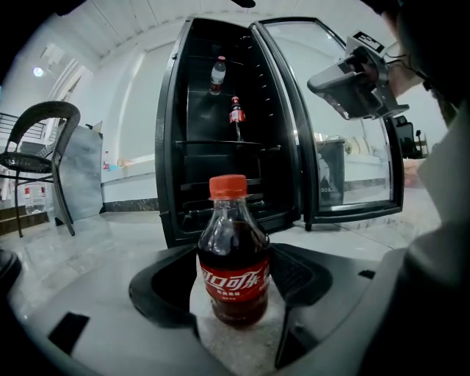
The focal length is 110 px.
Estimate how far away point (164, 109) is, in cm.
18.7
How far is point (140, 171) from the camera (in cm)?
74.1
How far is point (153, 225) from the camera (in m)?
0.422
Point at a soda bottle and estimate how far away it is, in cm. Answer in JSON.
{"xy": [237, 117], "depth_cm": 37.7}
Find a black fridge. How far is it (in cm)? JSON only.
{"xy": [276, 137], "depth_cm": 35.4}
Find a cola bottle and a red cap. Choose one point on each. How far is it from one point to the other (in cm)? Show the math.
Cola bottle: pixel (239, 239), depth ≈ 9.2 cm
Red cap: pixel (225, 187), depth ≈ 9.9 cm
Offset in the image plane ≈ 4.7 cm
Depth offset = 9.9 - 9.2 = 0.7 cm
Total distance = √(offset in the image plane² + depth offset²) = √(4.7² + 0.7²) = 4.8 cm
